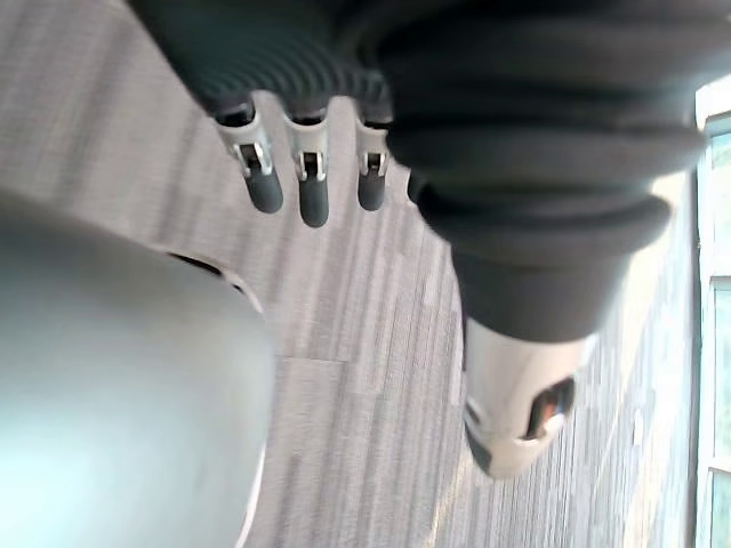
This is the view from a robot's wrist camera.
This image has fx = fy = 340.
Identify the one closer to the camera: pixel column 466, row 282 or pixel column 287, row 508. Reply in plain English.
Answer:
Pixel column 466, row 282 is the nearer one.
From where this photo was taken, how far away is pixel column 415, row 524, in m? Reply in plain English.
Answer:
Around 0.820 metres.
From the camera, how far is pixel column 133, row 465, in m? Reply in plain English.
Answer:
It's about 0.106 metres away.
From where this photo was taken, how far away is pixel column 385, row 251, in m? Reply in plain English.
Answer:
Estimated at 0.784 metres.
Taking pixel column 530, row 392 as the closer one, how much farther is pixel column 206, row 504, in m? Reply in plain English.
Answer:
Around 0.047 metres, I think.
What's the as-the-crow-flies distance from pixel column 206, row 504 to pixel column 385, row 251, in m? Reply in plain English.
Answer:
I'd say 0.680 metres.
